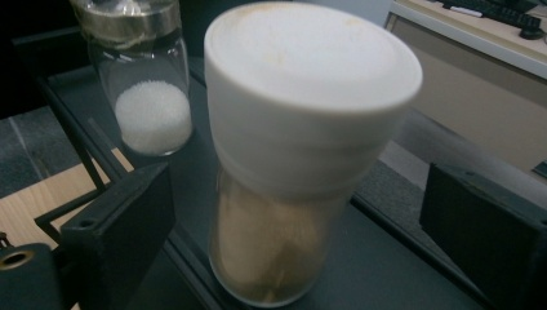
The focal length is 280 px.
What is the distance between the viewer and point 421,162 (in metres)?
1.612

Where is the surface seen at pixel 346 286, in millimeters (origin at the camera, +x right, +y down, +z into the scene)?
(41, 74, 158)

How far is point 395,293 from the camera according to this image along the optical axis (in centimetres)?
15.8

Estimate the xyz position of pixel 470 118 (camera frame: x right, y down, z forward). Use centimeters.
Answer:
(83.5, -15.5, 118.0)

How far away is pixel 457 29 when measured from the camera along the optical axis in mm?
1036

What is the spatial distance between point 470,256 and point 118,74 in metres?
0.187

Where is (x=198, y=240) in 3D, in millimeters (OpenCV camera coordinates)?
(-44, 50, 163)

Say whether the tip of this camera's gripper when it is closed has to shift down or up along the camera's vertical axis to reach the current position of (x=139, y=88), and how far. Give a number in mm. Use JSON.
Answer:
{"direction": "up", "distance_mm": 47}

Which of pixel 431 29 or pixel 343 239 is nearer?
pixel 343 239

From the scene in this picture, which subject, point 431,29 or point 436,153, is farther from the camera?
point 436,153

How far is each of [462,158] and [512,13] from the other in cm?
89.9

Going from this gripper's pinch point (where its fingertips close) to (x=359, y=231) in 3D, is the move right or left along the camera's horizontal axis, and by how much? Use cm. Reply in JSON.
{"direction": "right", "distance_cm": 4.7}

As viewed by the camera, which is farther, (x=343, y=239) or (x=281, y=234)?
(x=343, y=239)

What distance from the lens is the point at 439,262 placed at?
167 mm

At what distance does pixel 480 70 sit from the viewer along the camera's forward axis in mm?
1070

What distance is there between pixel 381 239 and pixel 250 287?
9.4 centimetres

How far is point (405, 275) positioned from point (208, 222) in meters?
0.123

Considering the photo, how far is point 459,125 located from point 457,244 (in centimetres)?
139.1

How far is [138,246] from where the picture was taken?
0.072 metres

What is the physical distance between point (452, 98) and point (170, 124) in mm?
1332

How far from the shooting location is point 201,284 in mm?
145

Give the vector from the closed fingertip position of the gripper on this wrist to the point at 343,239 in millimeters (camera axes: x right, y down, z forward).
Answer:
(36, 47, 65)

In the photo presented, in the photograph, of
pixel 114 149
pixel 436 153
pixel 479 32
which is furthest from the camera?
pixel 436 153

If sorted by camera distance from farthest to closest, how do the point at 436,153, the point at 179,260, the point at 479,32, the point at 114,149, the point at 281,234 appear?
the point at 436,153, the point at 479,32, the point at 114,149, the point at 179,260, the point at 281,234

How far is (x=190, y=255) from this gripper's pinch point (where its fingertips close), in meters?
0.085

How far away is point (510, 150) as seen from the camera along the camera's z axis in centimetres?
112.2

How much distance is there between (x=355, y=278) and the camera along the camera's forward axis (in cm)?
16.1
